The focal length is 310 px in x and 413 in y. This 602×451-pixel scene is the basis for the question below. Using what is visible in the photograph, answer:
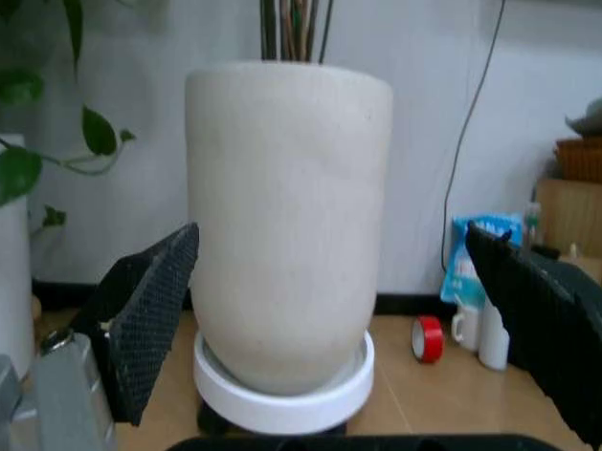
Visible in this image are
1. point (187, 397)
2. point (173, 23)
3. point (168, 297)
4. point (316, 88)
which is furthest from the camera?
point (173, 23)

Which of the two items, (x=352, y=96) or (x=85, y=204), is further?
(x=85, y=204)

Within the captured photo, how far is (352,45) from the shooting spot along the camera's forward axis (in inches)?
38.10

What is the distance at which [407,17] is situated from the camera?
966 millimetres

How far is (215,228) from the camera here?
498 mm

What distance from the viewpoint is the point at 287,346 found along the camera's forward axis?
495 mm

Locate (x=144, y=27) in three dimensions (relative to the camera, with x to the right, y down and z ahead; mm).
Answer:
(-471, -447, 917)

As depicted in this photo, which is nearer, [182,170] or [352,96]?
[352,96]

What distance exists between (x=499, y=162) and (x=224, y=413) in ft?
3.382

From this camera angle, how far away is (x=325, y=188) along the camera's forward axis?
0.466 meters

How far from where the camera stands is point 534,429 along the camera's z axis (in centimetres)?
65.7

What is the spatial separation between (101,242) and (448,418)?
1.054 meters

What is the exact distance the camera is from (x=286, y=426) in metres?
0.503

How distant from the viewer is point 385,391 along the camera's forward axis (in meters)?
0.732

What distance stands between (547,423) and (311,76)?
0.751m

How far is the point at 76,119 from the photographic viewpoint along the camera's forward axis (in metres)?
0.931

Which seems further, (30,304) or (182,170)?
(182,170)

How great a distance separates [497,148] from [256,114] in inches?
36.79

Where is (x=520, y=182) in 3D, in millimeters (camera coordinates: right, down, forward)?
(749, -109, 1051)

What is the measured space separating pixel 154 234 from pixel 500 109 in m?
1.173

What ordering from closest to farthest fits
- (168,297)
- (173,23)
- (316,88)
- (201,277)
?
(168,297) < (316,88) < (201,277) < (173,23)

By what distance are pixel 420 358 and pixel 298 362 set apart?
1.552 ft

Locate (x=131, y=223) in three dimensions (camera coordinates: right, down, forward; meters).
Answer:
(-0.547, -0.006, 0.987)
